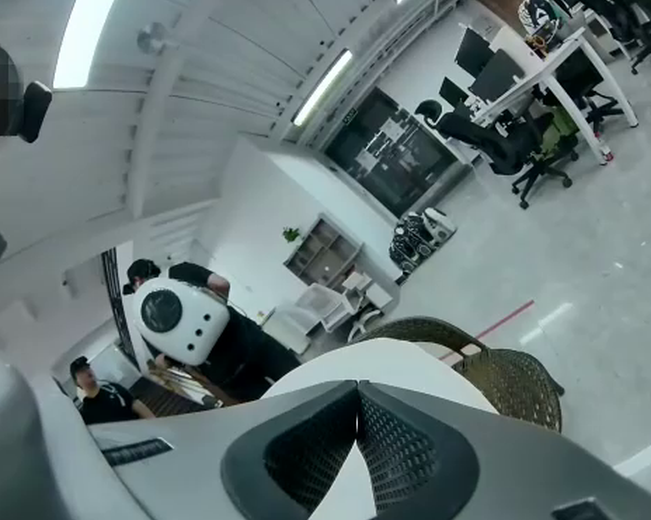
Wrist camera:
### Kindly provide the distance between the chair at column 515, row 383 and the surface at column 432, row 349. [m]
0.84

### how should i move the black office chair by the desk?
hold it by the backrest and roll it slowly on its wheels.

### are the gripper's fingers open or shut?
closed, tips together

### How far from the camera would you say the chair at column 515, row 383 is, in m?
0.27

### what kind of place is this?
an office or workshop space

